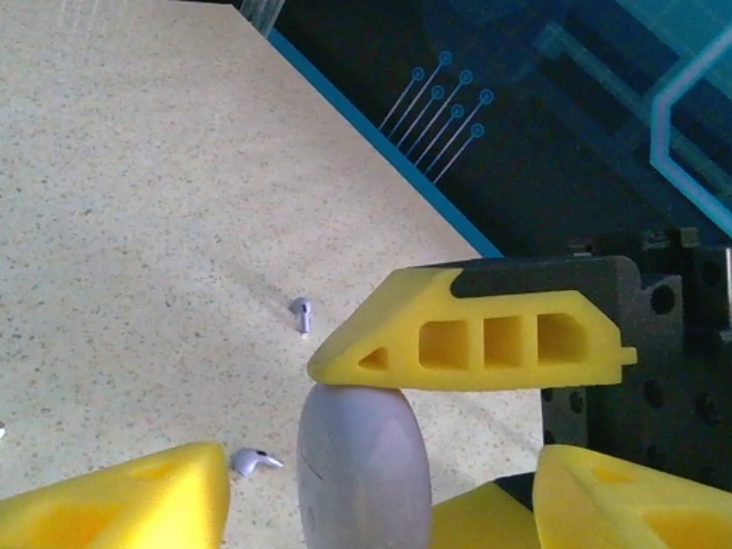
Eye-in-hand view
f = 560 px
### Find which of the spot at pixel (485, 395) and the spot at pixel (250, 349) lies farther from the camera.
the spot at pixel (485, 395)

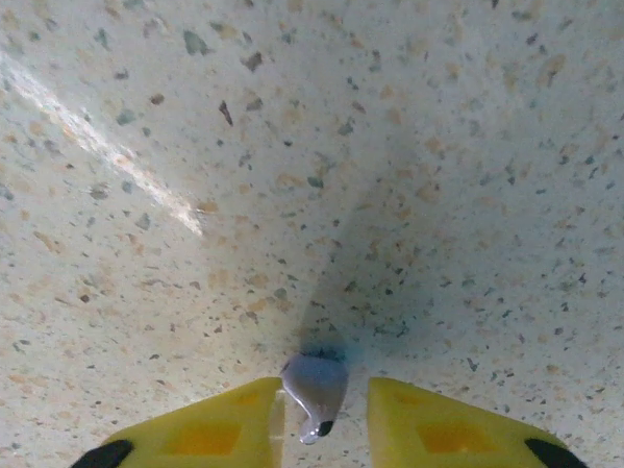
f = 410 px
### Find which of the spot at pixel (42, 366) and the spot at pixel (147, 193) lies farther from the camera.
the spot at pixel (42, 366)

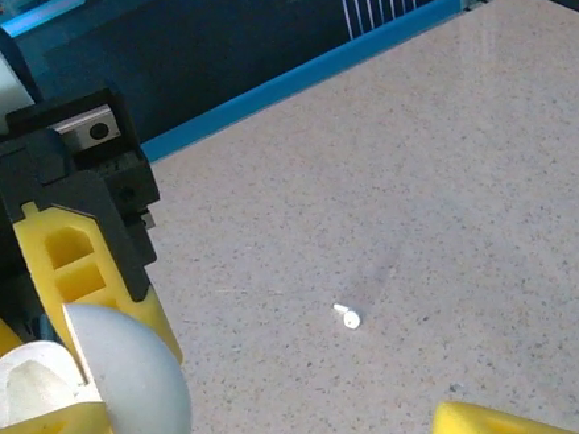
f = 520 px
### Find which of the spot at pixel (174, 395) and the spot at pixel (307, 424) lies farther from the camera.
the spot at pixel (307, 424)

